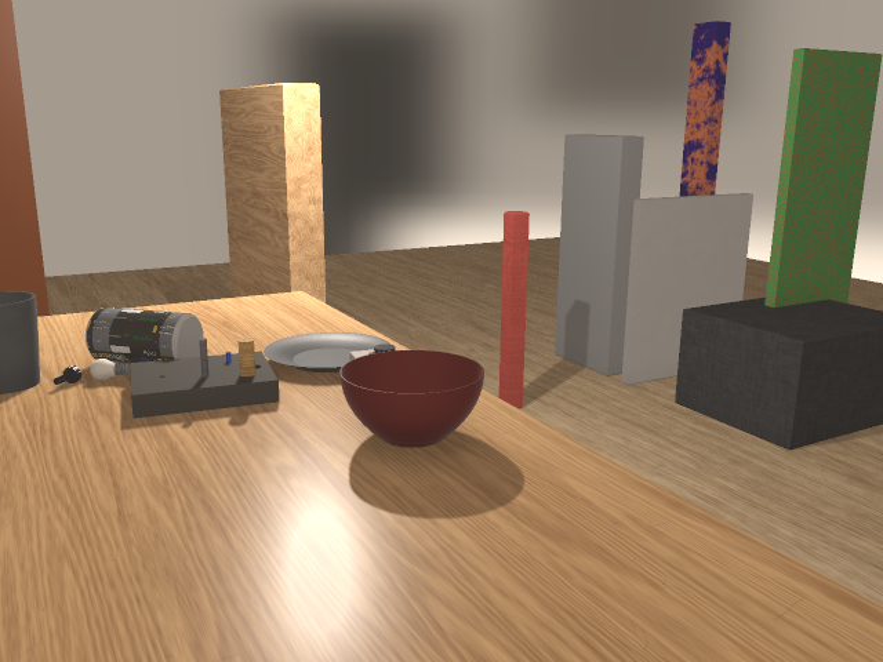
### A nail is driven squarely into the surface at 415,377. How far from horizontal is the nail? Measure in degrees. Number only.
24

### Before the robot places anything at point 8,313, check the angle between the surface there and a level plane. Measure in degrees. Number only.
88

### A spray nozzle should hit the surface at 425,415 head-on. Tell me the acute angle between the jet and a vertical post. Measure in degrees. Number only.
70

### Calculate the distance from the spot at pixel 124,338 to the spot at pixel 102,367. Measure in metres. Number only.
0.049

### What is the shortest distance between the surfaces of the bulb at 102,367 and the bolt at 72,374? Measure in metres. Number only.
0.009

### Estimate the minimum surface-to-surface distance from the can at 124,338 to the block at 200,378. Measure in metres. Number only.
0.015

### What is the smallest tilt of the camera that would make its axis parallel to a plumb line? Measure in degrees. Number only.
75

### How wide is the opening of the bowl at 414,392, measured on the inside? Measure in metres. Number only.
0.132

